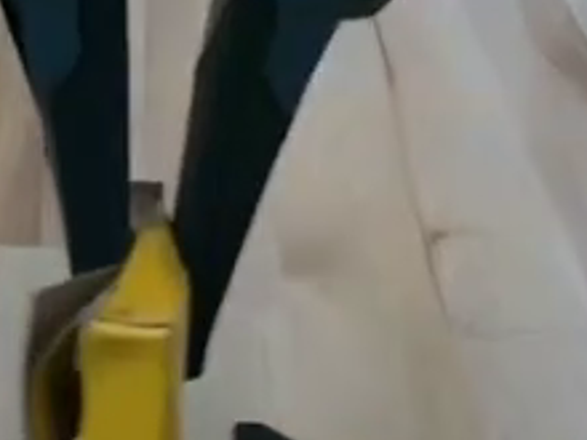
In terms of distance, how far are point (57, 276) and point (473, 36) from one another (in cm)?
21.5

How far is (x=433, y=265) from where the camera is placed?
0.922 feet

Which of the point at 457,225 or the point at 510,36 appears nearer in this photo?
the point at 457,225

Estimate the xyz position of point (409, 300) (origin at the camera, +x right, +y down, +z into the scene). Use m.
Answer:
(0.032, 0.024, 0.267)

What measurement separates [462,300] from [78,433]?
193 millimetres

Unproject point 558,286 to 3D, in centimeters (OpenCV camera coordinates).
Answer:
(7.6, 2.1, 28.2)

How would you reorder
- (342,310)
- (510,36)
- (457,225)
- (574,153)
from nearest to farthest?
(342,310)
(457,225)
(574,153)
(510,36)

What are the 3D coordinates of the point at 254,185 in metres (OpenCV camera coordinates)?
(-0.006, -0.004, 0.117)

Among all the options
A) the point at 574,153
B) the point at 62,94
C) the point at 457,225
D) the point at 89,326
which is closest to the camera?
the point at 89,326

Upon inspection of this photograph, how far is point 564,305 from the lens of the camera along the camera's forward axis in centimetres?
27.6

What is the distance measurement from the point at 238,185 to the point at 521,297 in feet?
0.58

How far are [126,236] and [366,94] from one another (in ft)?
0.80

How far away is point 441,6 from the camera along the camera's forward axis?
1.329ft

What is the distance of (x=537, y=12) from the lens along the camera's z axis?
41.0 centimetres

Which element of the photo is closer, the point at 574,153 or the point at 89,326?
the point at 89,326

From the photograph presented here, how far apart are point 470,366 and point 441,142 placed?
0.335 ft

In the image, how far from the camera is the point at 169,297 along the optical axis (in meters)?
0.09

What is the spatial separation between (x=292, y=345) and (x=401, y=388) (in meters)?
0.03

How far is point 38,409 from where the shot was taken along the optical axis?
3.60 inches

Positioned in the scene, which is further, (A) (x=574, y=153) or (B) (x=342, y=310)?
(A) (x=574, y=153)

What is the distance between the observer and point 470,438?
233 mm

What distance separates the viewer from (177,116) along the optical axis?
1.060ft

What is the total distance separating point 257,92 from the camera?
116 millimetres
